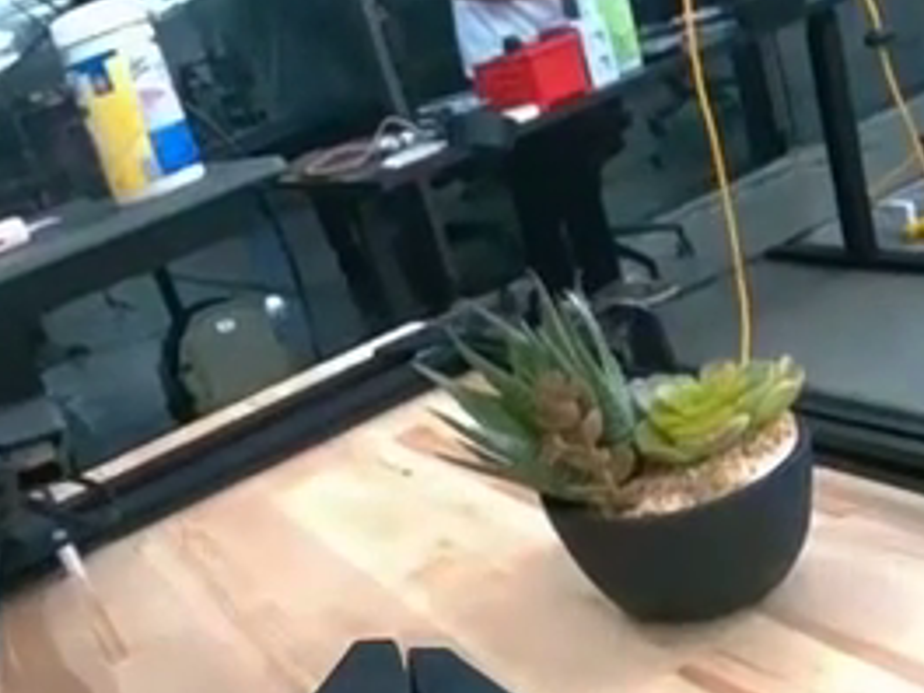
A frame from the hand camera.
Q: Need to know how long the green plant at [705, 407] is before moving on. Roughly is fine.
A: 6cm
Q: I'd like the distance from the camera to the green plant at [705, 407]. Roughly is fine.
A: 42cm
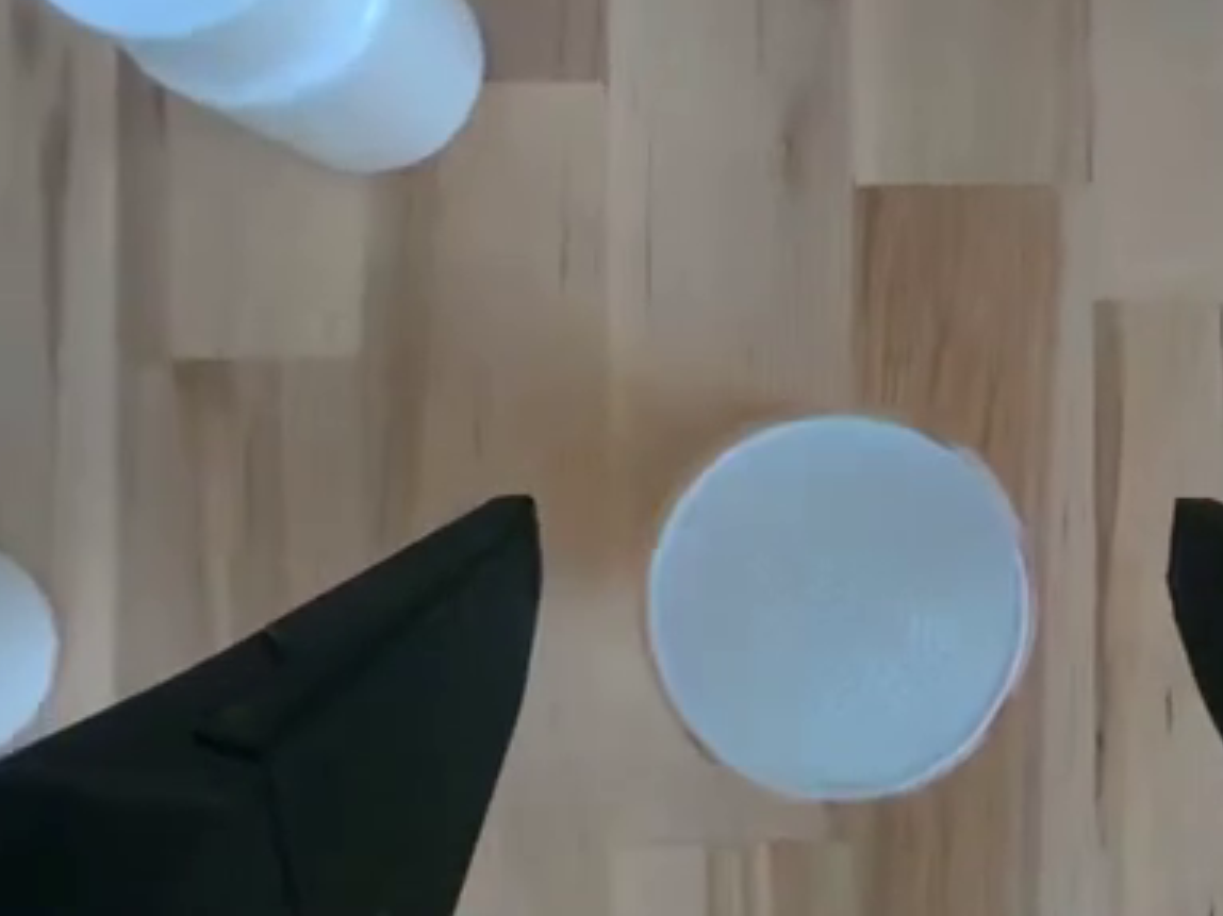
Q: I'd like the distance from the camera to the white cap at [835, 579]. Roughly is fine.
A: 12cm
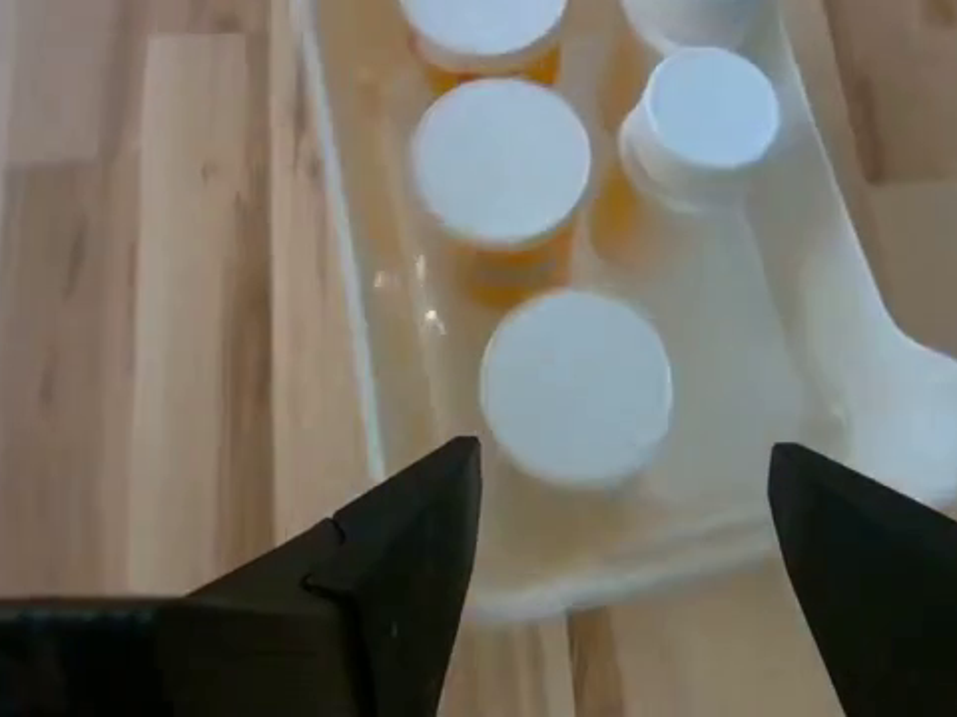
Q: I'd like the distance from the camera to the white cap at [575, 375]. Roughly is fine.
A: 16cm
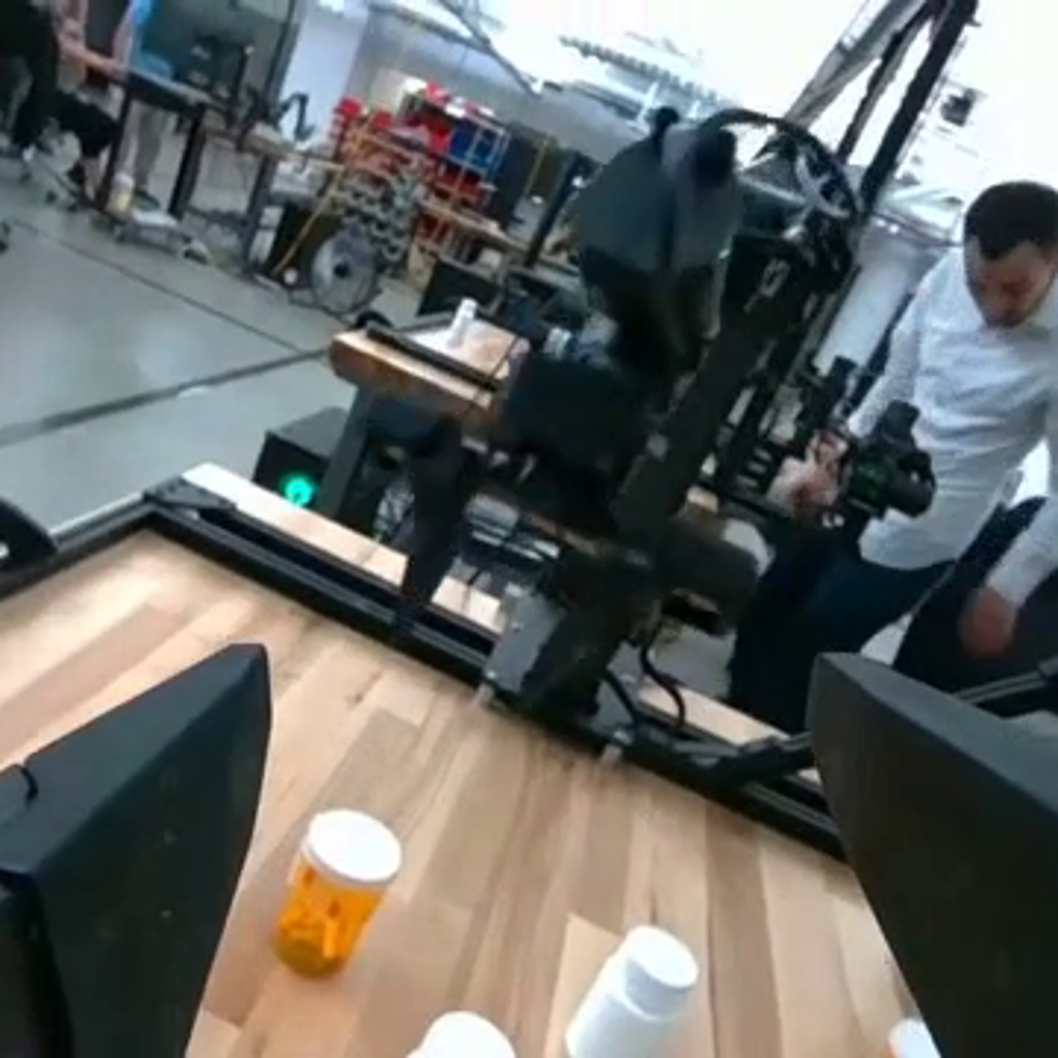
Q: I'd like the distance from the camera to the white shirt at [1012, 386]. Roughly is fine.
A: 179cm
